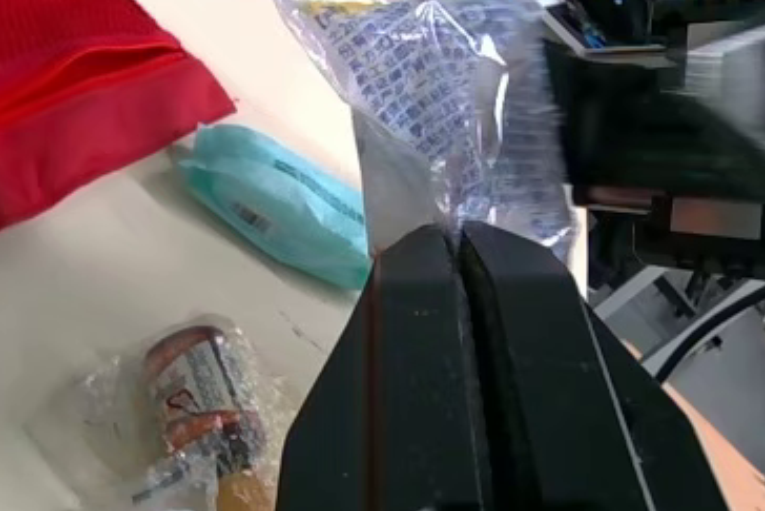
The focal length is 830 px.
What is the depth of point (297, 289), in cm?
33.6
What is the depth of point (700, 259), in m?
0.162
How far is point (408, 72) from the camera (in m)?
0.116
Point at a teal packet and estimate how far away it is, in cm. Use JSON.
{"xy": [293, 211], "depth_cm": 32.3}
